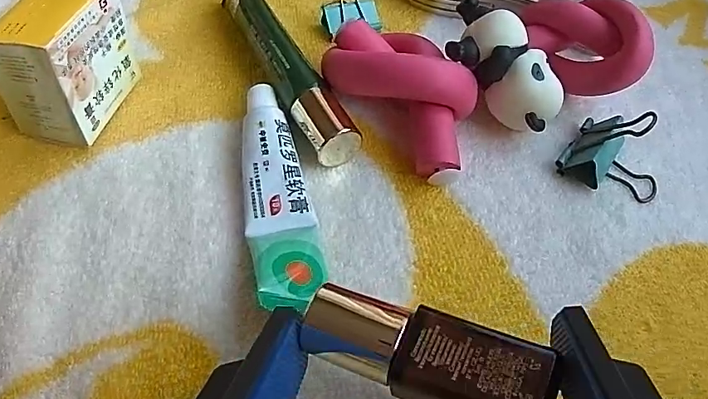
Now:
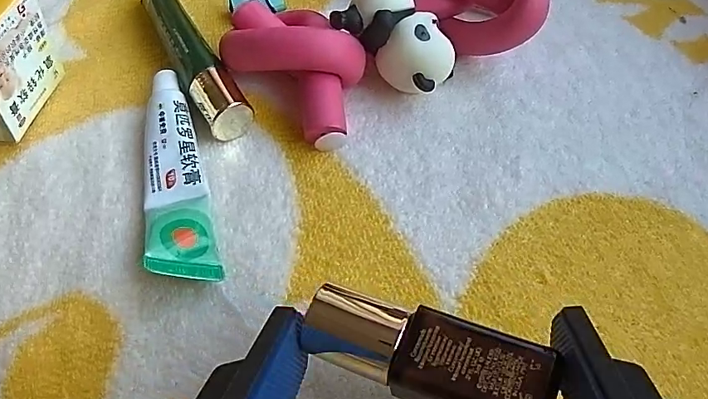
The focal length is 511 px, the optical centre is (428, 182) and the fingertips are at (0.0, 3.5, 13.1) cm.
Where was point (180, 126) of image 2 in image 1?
[283, 148]
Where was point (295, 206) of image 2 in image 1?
[408, 242]
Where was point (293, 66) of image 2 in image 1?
[406, 96]
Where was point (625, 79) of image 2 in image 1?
out of view
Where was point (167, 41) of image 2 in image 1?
[261, 53]
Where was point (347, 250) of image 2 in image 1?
[465, 292]
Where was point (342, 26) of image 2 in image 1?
[458, 57]
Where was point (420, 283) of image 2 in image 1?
[537, 329]
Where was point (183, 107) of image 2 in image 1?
[284, 127]
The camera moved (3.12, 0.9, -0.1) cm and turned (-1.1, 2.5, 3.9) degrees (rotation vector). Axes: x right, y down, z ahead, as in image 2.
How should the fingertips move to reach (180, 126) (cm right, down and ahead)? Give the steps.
Same point in image 1: (283, 148)
Lens distortion: too large to triangulate
Estimated depth ≈ 16.6 cm
Right of the camera ≈ -8.8 cm
Down from the camera ≈ -2.0 cm
Offset = (right, down, depth) − fingertips = (-8.8, -2.0, 16.6) − (0.0, 3.5, 13.1) = (-8.8, -5.5, 3.5) cm
If I closed now, would that point be between the fingertips? no
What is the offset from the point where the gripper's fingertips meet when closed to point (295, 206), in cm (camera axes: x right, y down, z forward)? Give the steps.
Same point in image 1: (408, 242)
Lens distortion: small
Without the rotation = (408, 242) rotated by (1.1, -2.5, -3.9) degrees = (389, 234)
Shift in x = 389 − 295 = 94 px
Pixels from centre = 389 − 428 = -39 px
Depth = (focal length × move right − pixels from centre × move ahead) ÷ shift = (511 × 3.12 − (-39) × (-0.1)) ÷ 94 = (1594.32 − 3.9) ÷ 94 = 1590.42 ÷ 94 = 16.9 cm
Right of the camera = (x − centre x) × depth ÷ focal length = (295 − 428) × 16.9 ÷ 511 = -4.4 cm
Down from the camera = (y − centre y) × depth ÷ focal length = (206 − 182) × 16.9 ÷ 511 = 0.8 cm
Offset = (right, down, depth) − fingertips = (-4.4, 0.8, 16.9) − (0.0, 3.5, 13.1) = (-4.4, -2.7, 3.8) cm
If I closed now, would that point be between the fingertips? no
